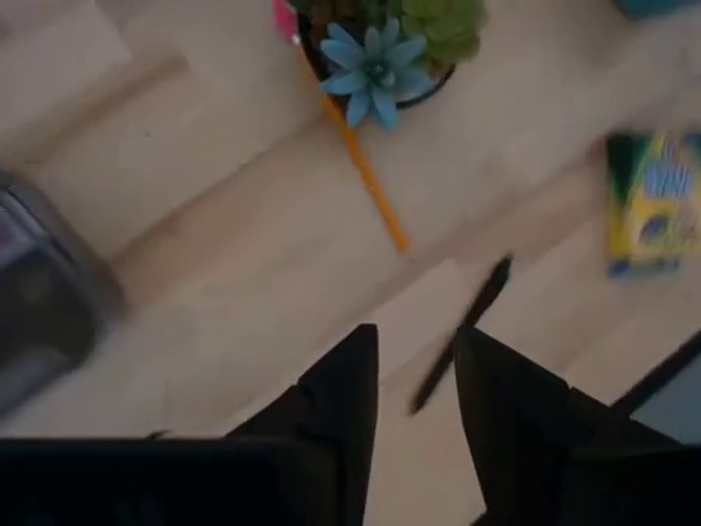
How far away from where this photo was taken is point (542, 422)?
0.062 m

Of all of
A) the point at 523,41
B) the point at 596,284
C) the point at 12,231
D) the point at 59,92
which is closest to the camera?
the point at 12,231

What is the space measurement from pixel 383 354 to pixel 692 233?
271 mm

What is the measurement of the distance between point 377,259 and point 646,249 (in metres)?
0.214

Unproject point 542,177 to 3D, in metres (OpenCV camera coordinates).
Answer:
(0.153, -0.068, 0.368)

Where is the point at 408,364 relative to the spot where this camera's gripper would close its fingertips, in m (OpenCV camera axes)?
(0.028, 0.058, 0.254)

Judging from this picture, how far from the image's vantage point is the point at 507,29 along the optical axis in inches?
13.84

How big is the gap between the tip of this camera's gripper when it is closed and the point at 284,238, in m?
0.241

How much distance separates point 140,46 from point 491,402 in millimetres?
325

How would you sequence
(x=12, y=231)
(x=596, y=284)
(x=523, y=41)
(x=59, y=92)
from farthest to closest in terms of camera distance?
(x=596, y=284) → (x=523, y=41) → (x=59, y=92) → (x=12, y=231)

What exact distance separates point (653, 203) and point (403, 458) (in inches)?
11.10

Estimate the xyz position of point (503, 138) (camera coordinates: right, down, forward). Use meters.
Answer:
(0.118, -0.096, 0.359)

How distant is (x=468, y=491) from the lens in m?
0.381

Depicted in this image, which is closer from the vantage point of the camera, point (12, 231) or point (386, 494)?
point (12, 231)

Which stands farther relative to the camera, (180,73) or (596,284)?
(596,284)

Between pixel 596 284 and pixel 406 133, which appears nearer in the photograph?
pixel 406 133

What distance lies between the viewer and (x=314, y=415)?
6.4 centimetres

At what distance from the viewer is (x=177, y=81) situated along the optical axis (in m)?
0.316

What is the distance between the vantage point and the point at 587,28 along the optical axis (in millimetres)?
363

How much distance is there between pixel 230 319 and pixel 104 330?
3.16 inches

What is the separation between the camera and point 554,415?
6.3cm

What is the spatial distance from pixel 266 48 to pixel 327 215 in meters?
0.119

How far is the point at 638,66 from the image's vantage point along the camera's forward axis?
37.3 cm

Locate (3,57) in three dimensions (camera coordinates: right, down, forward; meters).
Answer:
(-0.210, -0.125, 0.299)

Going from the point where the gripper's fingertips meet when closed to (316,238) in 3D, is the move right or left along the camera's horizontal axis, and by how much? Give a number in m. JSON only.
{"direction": "left", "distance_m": 0.041}

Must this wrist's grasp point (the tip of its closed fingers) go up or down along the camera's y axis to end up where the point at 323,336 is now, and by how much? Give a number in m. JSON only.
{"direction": "down", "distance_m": 0.034}

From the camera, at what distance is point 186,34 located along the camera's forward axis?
31.5 cm
